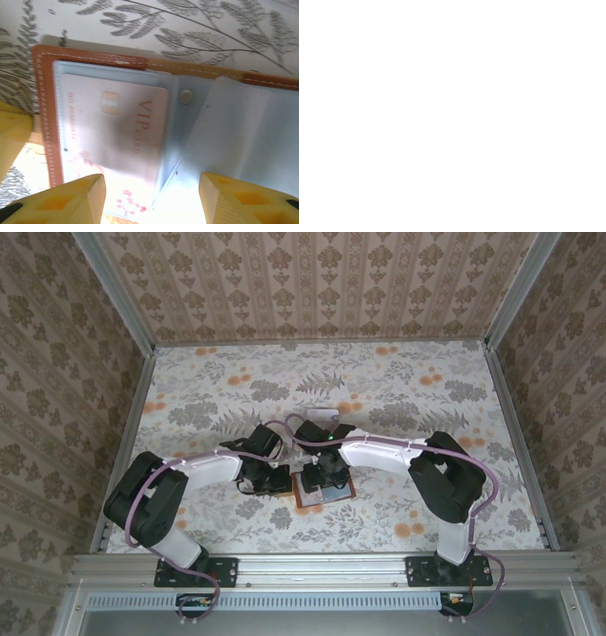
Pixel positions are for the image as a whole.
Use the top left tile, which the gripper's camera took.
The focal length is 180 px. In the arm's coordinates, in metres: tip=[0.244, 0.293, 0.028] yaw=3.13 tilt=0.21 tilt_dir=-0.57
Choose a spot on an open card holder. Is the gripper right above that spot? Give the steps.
Open card holder: at (46, 117)
Going straight down, the gripper lands at: (155, 172)
Gap right in the image: about -0.064 m
Gap up in the image: about 0.028 m
Image right, in the arm's axes = (cos(yaw), sin(yaw)) = (cos(3.13), sin(3.13)) = (-1.000, 0.012)
Image up, in the arm's axes = (-sin(yaw), cos(yaw)) = (-0.012, -1.000)
Move = gap right * image right + gap up * image up = -0.064 * (-1.000, 0.012) + 0.028 * (-0.012, -1.000) = (0.064, -0.029) m
Target = tip + move = (0.244, 0.293) + (0.064, -0.029) = (0.308, 0.264) m
Distance to move = sqrt(0.064^2 + (-0.029)^2) = 0.070 m
Lined up (within 0.02 m)? 0.070 >= 0.02, so no
